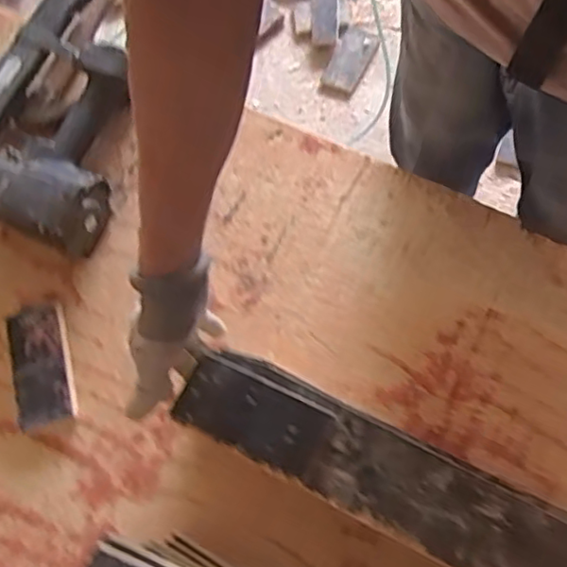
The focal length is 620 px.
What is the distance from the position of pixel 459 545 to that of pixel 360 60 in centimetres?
131.7

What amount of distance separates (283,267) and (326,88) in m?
0.962

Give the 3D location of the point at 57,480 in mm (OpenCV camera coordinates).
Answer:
(-235, 217, 726)

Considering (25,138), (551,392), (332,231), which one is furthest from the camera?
(25,138)

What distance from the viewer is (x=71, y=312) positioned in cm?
78.2

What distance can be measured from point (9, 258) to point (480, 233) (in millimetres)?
566

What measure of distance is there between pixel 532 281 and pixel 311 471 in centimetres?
33.9

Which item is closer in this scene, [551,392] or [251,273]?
[551,392]

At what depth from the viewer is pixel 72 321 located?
778mm

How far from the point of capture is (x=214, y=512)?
0.654m

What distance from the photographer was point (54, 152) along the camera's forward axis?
807 millimetres

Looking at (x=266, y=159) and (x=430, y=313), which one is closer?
(x=430, y=313)

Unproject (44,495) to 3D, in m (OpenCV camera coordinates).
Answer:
(-0.246, 0.231, 0.720)

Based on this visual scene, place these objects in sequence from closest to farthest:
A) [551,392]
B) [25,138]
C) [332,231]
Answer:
[551,392] < [332,231] < [25,138]

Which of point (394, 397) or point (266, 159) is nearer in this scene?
point (394, 397)

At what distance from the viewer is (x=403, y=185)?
2.454 feet

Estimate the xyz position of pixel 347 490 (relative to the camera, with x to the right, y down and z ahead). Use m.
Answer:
(0.061, 0.184, 0.536)

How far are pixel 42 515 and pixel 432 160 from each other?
60.3 cm

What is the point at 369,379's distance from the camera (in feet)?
2.221

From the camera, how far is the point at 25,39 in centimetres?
87.4

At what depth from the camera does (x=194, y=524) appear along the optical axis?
2.156 ft

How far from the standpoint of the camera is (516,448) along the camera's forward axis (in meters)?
0.613

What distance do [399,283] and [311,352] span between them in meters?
0.130
